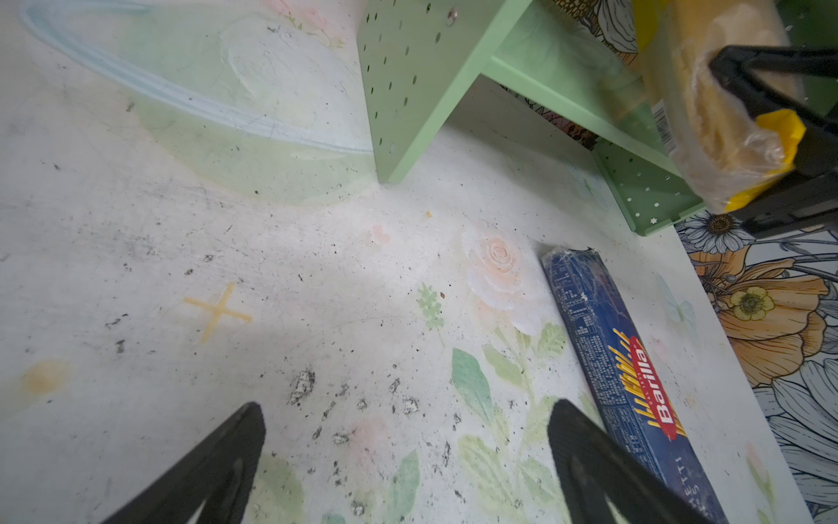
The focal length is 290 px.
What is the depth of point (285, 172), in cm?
21.5
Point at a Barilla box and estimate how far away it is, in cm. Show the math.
Pixel: (641, 422)
Edge pixels: (598, 407), (657, 378)
Span in the image = √((657 − 598)² + (407 − 378)²) = 66 px
Physical span ≈ 6.2 cm
Depth = focal length × physical span ÷ span in the image = 290 × 6.2 ÷ 66 = 27.2 cm
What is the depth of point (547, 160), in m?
0.460
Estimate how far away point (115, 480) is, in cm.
11.8
